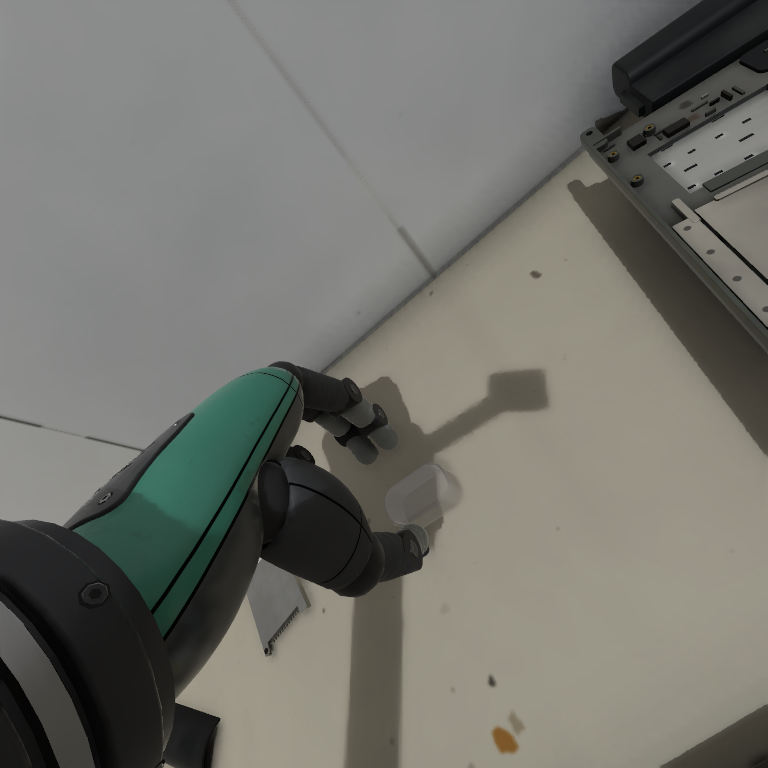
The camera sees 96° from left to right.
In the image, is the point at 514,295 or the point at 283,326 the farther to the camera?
the point at 283,326

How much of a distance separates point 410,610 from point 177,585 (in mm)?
171

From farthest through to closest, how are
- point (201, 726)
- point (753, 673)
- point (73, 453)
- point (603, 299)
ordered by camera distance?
point (73, 453) > point (201, 726) > point (603, 299) > point (753, 673)

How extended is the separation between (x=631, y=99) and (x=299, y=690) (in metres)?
0.401

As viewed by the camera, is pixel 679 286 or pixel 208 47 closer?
pixel 208 47

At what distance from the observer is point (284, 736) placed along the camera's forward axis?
209 millimetres

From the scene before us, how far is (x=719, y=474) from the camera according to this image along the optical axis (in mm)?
146

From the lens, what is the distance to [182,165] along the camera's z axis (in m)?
0.186

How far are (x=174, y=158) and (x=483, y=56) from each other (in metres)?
0.183

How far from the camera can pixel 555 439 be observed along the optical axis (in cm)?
18.9

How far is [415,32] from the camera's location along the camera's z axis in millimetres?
180

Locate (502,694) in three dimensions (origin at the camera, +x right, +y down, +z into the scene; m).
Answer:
(0.055, 0.143, 0.158)

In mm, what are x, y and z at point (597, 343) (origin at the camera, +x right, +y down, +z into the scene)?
(122, -23, 196)

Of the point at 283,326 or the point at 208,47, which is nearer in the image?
the point at 208,47

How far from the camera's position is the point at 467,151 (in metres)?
0.232

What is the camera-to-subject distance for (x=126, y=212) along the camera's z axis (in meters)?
0.192

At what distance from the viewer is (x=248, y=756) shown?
0.711 ft

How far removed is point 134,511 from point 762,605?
206mm

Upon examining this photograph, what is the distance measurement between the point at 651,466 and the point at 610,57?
25.7 cm

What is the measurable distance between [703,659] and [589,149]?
0.797 feet

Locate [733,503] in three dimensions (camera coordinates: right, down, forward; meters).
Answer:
(0.143, 0.049, 0.141)

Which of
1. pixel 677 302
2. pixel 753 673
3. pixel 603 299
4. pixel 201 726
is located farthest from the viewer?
pixel 201 726

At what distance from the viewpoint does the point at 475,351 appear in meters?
0.241
